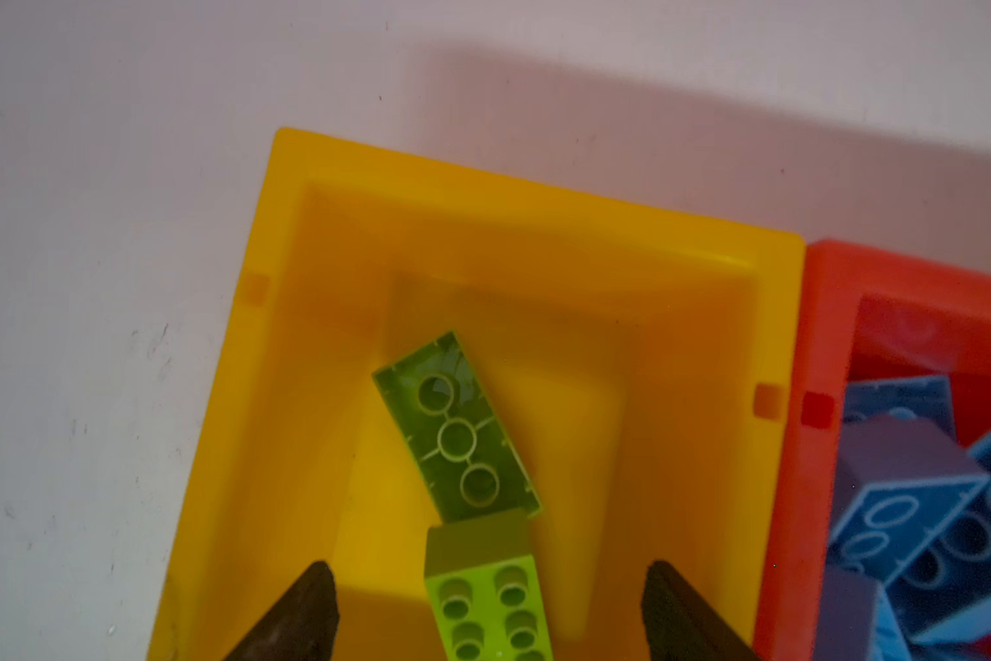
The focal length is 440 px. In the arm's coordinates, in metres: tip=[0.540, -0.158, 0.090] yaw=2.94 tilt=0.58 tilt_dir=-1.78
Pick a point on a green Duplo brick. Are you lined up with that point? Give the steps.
Green Duplo brick: at (492, 641)
Spot straight below the gripper: (484, 543)
Error right in the picture ~ 0.002 m
Error up in the picture ~ -0.027 m
Picture right, in the arm's axes = (cos(yaw), sin(yaw)) = (cos(2.94), sin(2.94)) = (-0.980, 0.200)
Picture up, in the arm's axes = (-sin(yaw), cos(yaw)) = (-0.200, -0.980)
Move = error right * picture right + error up * picture up = 0.002 * (-0.980, 0.200) + (-0.027) * (-0.200, -0.980) = (0.003, 0.027) m
Target = tip + move = (0.540, -0.158) + (0.003, 0.027) = (0.543, -0.131) m
Length of the move = sqrt(0.003**2 + 0.027**2) = 0.027 m
Lined up (within 0.02 m)? 0.027 >= 0.02, so no
